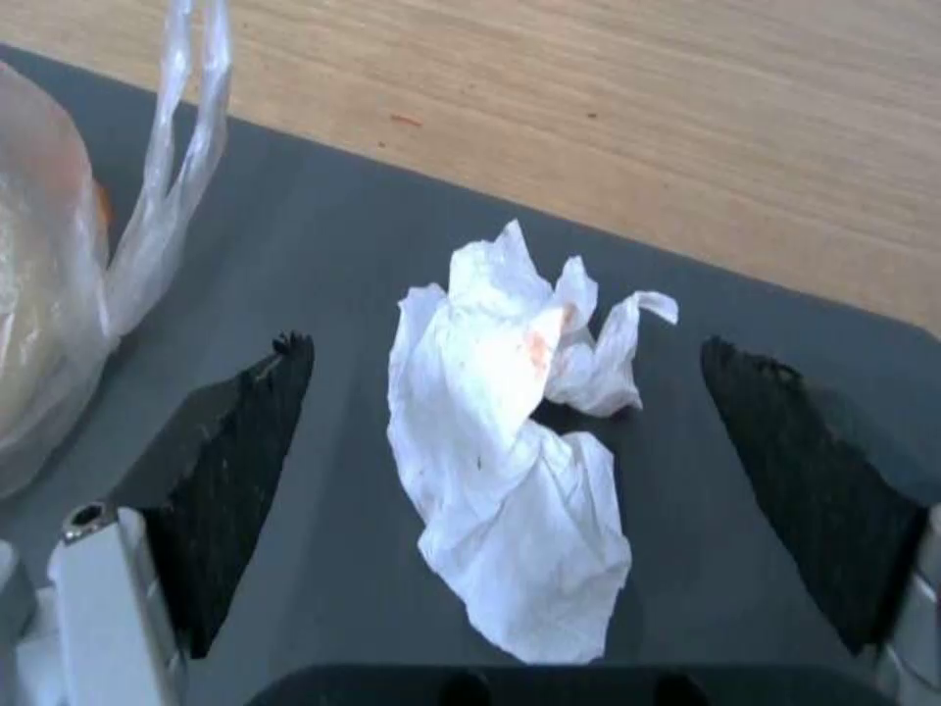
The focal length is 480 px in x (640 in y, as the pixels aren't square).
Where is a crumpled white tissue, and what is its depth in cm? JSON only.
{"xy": [515, 461], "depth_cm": 11.1}
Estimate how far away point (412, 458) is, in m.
0.13
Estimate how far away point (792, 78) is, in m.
0.23
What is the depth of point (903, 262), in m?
0.19
